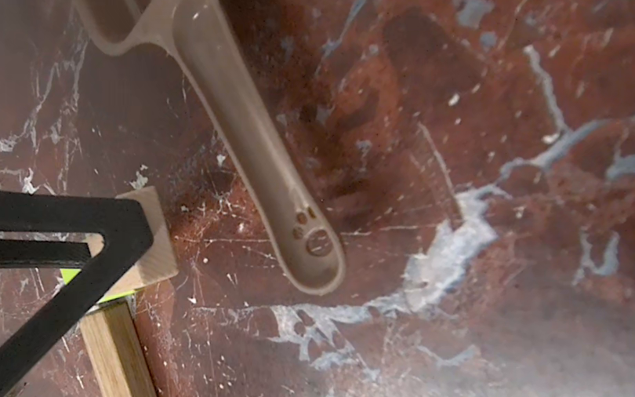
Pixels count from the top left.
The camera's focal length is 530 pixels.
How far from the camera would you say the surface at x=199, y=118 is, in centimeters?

20.1 centimeters

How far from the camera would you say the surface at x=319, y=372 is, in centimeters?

19.1 centimeters

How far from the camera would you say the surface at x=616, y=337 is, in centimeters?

14.2 centimeters

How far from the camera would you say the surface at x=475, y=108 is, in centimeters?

14.9 centimeters

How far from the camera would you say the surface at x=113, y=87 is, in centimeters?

22.5 centimeters

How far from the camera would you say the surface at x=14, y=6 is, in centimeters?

25.8 centimeters

